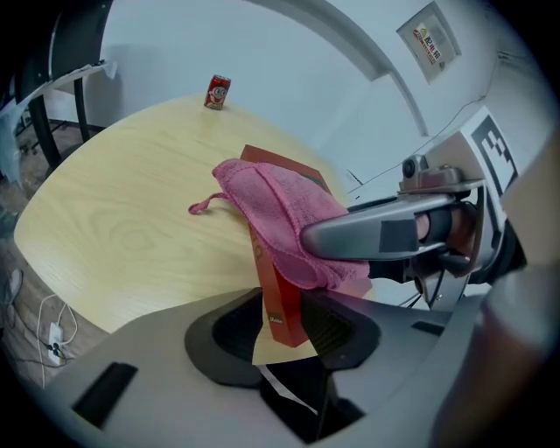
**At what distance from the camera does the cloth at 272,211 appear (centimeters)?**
From the viewpoint of this photo, the cloth at 272,211 is 9.9 centimeters away.

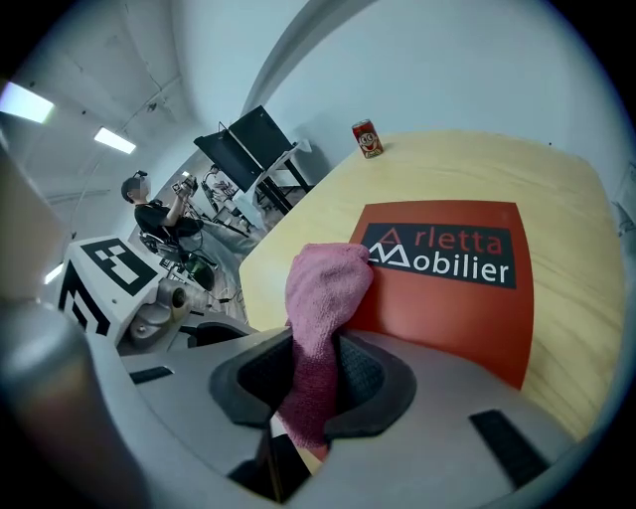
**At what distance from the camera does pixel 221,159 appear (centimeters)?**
From the viewpoint of this photo, pixel 221,159 is 79.1 centimeters away.

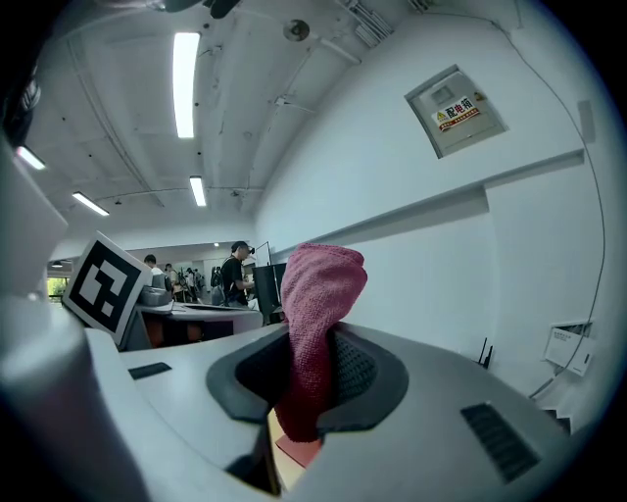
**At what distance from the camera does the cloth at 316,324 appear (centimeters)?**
From the viewpoint of this photo, the cloth at 316,324 is 8.3 centimeters away.

